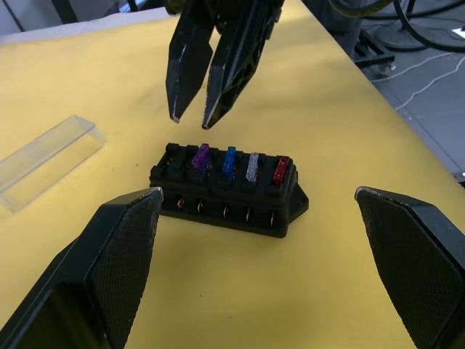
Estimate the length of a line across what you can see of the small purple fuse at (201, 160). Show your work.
Actual size ≈ 1.7 cm
Opposite edges: (196, 170), (209, 148)
Size in the image = sqrt((209 - 196)^2 + (170 - 148)^2) = 26 px
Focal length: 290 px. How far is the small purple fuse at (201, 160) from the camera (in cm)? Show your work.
Distance from the camera = focal length * actual size / size in the image = 290 * 1.7 / 26 = 19.0 cm
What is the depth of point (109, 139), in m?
0.267
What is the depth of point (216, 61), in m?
0.127
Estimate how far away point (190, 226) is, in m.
0.193
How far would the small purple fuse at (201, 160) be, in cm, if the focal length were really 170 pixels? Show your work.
Distance from the camera = focal length * actual size / size in the image = 170 * 1.7 / 26 = 11.1 cm
